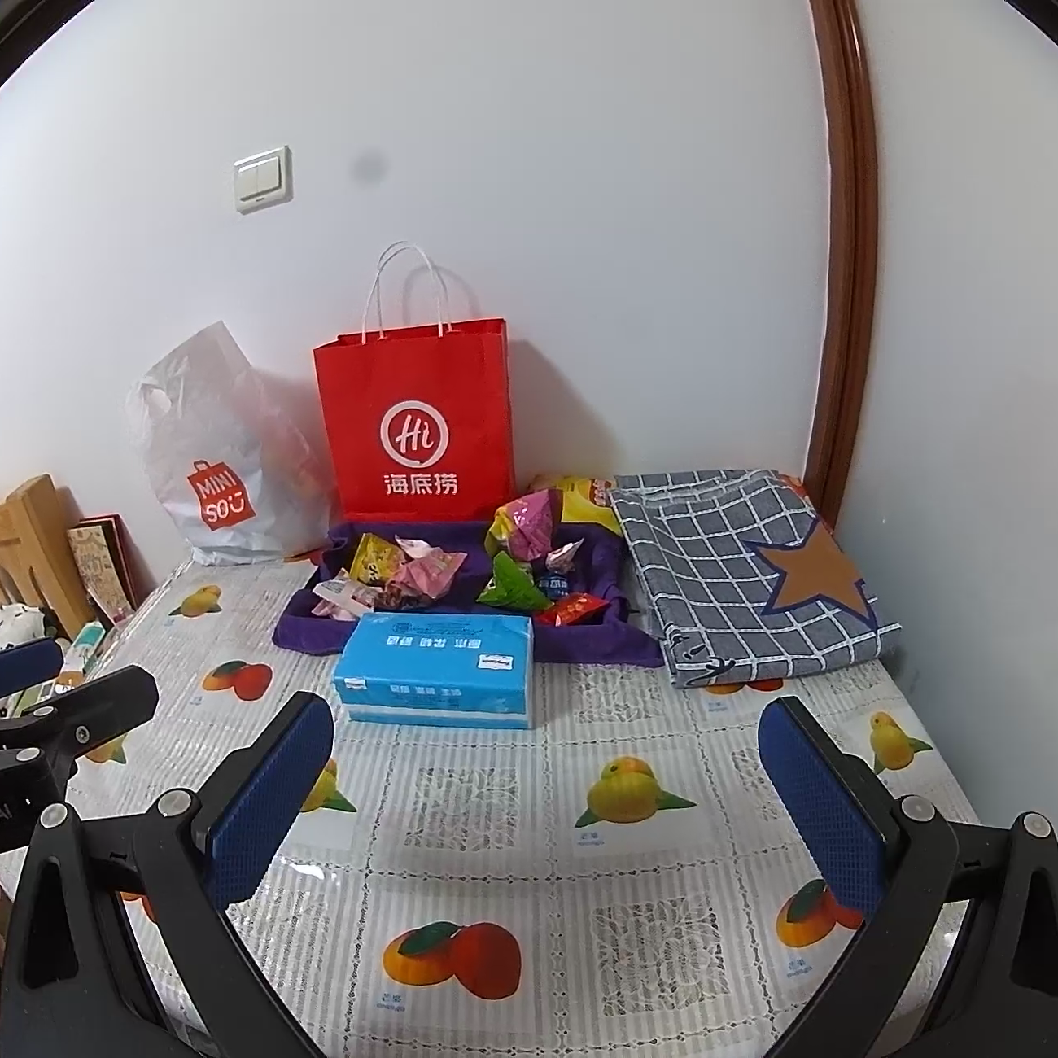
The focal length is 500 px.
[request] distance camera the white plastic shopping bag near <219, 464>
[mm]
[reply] 519mm
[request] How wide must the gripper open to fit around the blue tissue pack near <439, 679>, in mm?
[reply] 94mm
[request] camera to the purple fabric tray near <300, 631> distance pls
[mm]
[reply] 449mm
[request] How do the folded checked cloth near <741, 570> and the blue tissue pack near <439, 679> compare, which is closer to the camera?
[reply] the blue tissue pack
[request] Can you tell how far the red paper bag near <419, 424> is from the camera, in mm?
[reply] 559mm
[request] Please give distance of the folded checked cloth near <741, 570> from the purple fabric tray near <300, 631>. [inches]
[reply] 18.7in
